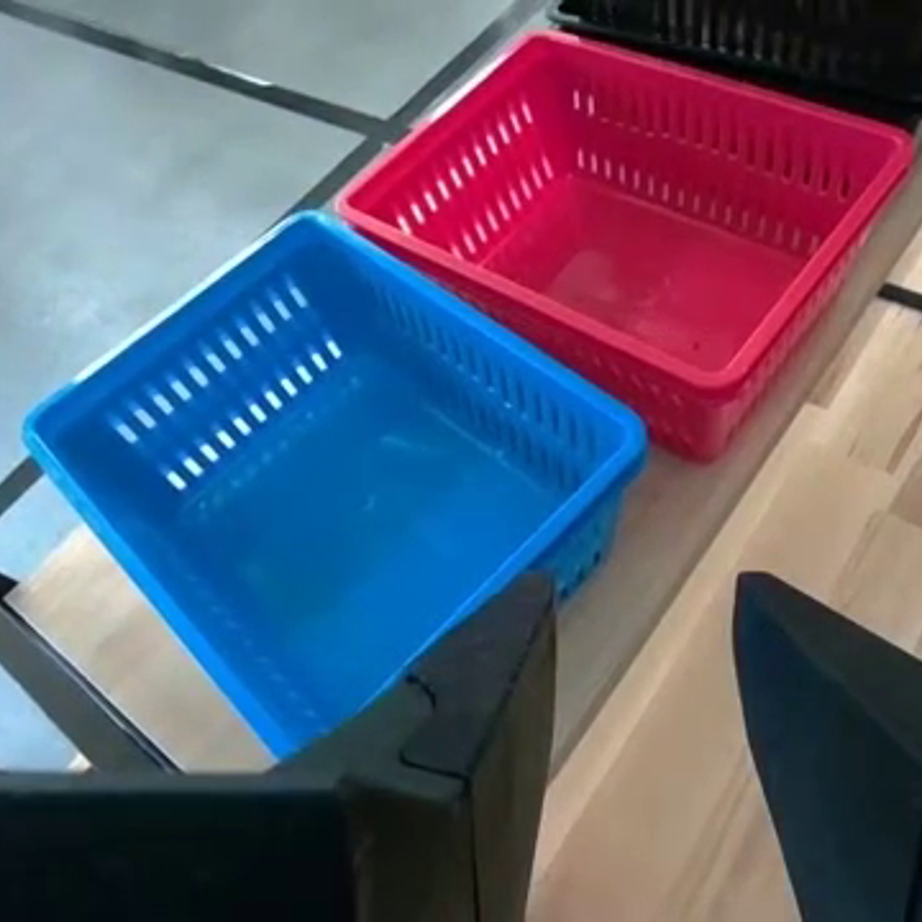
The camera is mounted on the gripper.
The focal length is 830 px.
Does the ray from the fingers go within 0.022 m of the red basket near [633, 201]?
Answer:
nope
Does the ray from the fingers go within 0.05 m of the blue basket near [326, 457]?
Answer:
nope
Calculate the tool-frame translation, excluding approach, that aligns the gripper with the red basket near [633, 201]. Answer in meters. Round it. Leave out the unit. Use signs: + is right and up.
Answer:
(0.01, 0.04)
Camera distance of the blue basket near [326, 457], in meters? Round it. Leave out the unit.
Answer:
0.29
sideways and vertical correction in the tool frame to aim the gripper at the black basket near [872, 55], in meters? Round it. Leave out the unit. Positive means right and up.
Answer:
(0.09, 0.09)
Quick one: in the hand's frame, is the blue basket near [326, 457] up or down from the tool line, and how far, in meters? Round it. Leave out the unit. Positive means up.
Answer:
-0.04
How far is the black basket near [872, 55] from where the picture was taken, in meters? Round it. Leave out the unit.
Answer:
0.30
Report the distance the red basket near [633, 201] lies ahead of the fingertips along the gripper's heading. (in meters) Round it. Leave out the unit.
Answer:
0.27
